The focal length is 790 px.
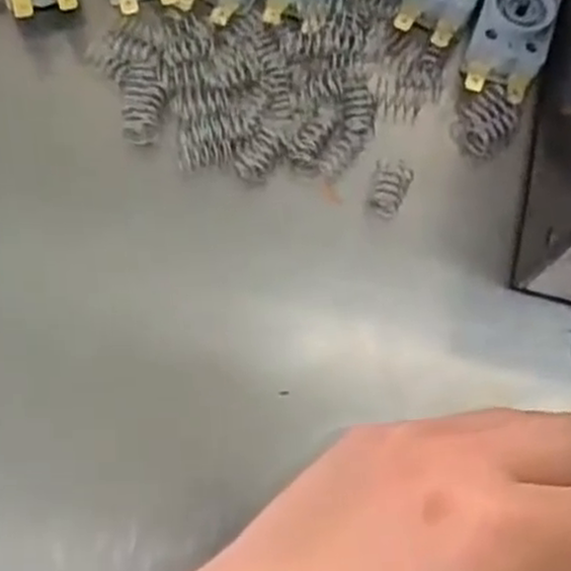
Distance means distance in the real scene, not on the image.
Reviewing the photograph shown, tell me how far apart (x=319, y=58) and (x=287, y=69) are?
1.2 cm

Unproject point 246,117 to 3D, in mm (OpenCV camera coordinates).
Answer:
(-14, -59, 275)

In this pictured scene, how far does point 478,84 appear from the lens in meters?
0.282

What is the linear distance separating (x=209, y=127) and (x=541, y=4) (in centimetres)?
12.5

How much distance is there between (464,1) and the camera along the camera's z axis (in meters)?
0.284

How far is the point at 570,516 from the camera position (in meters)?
0.171

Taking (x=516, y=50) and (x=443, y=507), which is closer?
(x=443, y=507)

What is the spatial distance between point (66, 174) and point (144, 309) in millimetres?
76

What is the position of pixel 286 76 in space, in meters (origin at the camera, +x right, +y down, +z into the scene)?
(0.000, -0.074, 0.280)

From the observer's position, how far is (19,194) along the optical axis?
1.137 ft

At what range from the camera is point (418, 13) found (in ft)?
0.960

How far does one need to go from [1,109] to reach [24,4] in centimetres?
6.7

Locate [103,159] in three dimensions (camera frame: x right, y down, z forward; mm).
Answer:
(-81, -56, 347)

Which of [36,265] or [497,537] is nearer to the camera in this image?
[497,537]

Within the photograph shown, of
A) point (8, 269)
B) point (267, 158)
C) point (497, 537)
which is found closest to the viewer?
point (497, 537)

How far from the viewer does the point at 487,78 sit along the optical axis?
0.928ft

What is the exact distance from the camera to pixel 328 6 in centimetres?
28.1

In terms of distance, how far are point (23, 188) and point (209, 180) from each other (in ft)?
0.359

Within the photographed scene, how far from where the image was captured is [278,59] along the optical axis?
281 millimetres

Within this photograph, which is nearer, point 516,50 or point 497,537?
point 497,537

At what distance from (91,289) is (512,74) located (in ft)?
0.691

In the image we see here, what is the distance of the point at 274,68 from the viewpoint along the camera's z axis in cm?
28.1

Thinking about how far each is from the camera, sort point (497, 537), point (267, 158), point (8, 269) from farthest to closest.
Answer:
point (8, 269)
point (267, 158)
point (497, 537)
